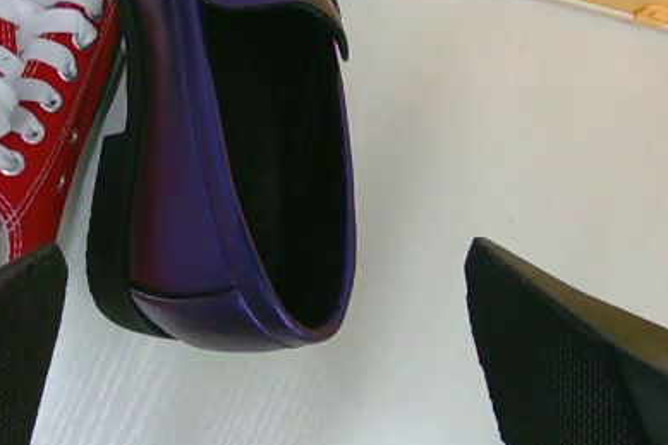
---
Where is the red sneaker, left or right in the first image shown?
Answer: Left
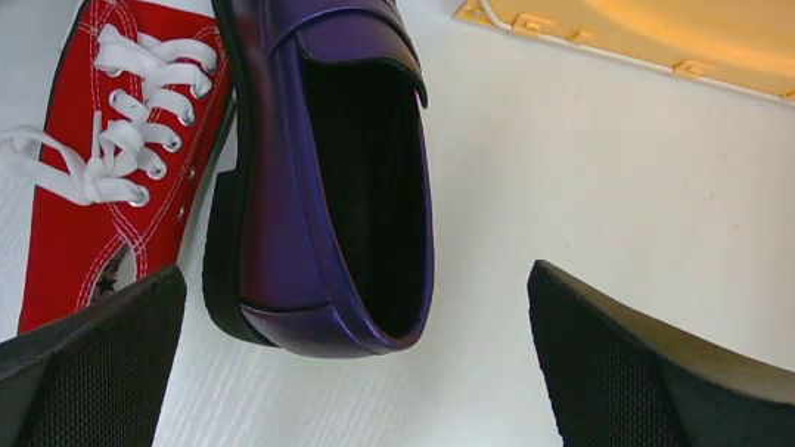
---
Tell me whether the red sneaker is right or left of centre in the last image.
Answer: Left
